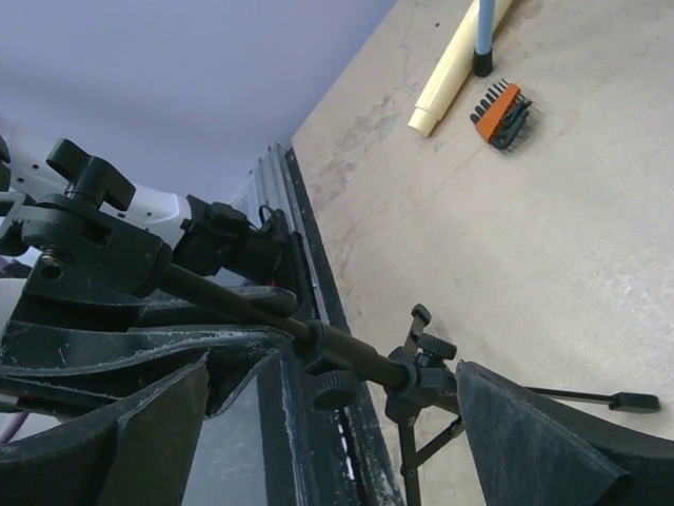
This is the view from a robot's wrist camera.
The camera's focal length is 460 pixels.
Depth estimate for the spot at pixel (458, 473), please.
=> 30.5 cm
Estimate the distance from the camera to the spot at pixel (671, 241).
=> 26.2 cm
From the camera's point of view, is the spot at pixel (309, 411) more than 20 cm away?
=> Yep
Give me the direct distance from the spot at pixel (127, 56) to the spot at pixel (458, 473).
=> 70.3 cm
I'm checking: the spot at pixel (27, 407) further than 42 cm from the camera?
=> Nope
